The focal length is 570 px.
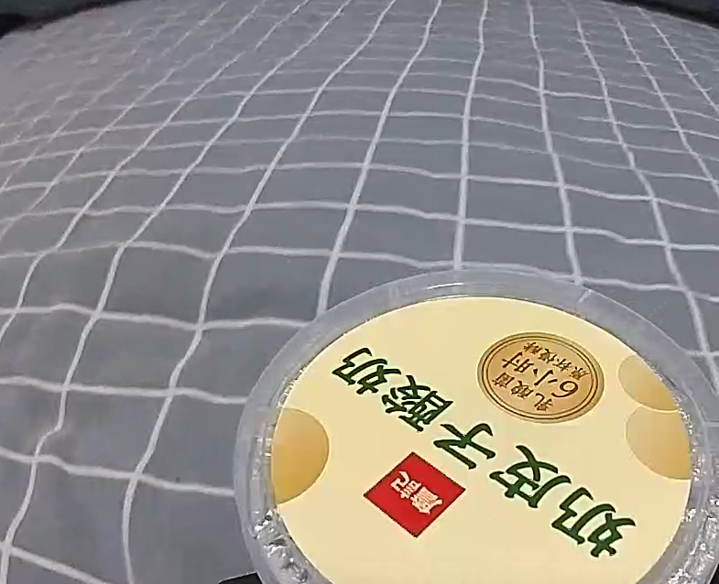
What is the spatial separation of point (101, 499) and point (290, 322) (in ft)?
0.305

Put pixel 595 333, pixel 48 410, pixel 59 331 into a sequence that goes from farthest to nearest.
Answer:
pixel 59 331
pixel 48 410
pixel 595 333

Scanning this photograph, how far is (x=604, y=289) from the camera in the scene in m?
0.216

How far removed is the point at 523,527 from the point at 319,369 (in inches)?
1.89

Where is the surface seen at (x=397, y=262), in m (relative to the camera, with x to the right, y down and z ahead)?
(0.015, -0.012, 0.230)

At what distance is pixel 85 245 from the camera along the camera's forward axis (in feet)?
0.842

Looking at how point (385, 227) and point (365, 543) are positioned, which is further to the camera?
point (385, 227)

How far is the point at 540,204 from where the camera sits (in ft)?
0.863

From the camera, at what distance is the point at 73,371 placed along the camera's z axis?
201 mm

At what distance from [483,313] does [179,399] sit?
0.120 meters

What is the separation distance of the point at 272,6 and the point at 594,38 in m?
0.348

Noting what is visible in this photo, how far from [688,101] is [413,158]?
0.267 metres

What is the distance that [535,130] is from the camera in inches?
12.85

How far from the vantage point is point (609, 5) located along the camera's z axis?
1.984ft

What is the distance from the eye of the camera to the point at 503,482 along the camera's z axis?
83 mm

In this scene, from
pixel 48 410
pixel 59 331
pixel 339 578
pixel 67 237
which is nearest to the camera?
pixel 339 578

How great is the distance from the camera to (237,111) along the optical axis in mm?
362

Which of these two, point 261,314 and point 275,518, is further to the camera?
point 261,314

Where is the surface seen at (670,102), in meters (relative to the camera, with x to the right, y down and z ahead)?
(0.234, -0.160, 0.380)

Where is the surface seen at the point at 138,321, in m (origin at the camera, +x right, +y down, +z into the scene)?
(-0.090, 0.009, 0.216)

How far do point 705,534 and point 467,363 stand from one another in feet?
0.172

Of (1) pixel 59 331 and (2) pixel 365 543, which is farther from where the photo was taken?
(1) pixel 59 331

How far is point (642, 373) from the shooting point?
0.316ft
